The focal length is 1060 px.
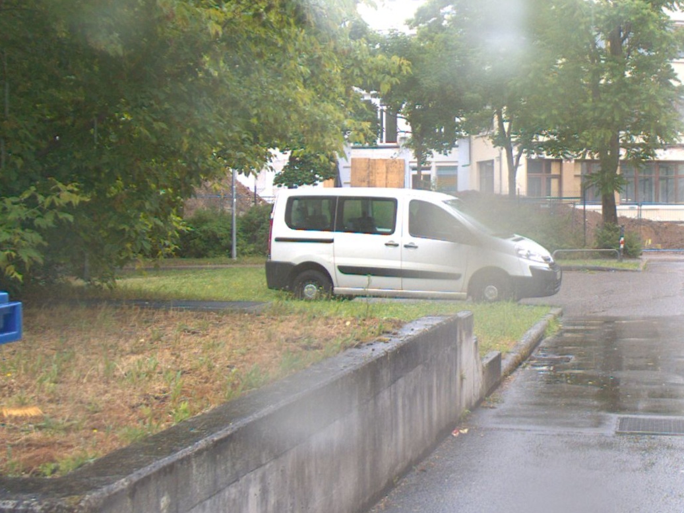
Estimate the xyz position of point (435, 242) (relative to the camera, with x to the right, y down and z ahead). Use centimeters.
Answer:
(147, -21, 1689)

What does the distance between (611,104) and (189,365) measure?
27006 millimetres

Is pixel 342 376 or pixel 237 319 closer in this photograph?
pixel 342 376

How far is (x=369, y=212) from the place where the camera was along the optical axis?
18.9 meters

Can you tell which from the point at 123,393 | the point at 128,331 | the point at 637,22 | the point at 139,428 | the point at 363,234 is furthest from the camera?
the point at 637,22

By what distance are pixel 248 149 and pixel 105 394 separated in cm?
534

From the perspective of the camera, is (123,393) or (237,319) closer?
(123,393)

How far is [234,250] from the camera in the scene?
3292cm

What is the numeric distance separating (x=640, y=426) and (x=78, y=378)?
4.47 meters

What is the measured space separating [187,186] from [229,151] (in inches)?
18.5

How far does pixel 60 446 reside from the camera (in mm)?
3699

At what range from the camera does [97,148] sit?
26.5 feet

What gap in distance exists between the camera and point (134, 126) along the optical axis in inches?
298

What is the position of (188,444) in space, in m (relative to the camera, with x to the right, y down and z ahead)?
(-0.61, 0.72, 4.42)

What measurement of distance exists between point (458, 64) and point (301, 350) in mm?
29675

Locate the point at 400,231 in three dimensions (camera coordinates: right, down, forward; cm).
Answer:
(94, -39, 1705)

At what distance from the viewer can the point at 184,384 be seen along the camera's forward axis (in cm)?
468

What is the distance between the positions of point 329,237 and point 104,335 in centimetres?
1082

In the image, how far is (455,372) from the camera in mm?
7615

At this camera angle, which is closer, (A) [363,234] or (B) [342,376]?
(B) [342,376]

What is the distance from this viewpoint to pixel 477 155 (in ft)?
211

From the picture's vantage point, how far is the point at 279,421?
14.2 ft

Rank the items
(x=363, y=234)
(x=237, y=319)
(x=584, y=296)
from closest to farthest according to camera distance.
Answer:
(x=237, y=319), (x=363, y=234), (x=584, y=296)
